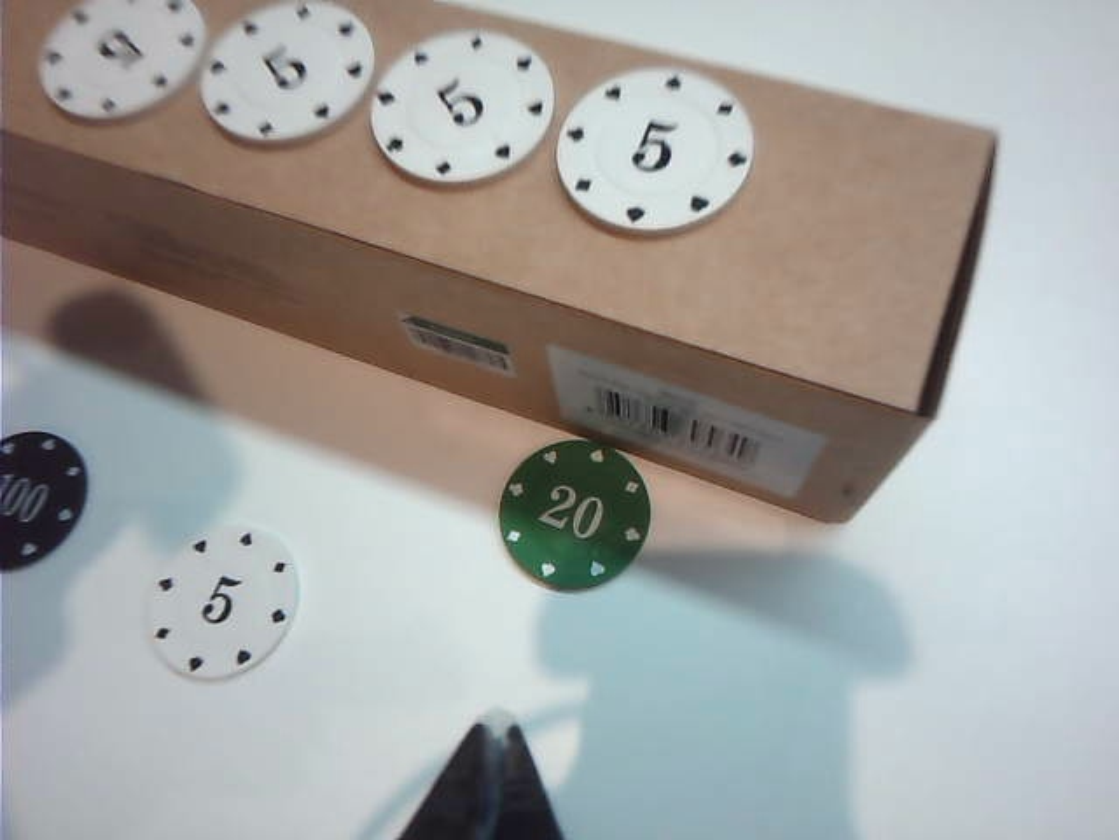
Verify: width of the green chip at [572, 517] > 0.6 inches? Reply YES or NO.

YES

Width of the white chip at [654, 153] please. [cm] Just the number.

3.8

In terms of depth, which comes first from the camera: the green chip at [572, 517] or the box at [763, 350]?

box

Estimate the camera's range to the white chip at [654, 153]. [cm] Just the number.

15.6

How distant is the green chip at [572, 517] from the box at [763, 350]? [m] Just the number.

0.079

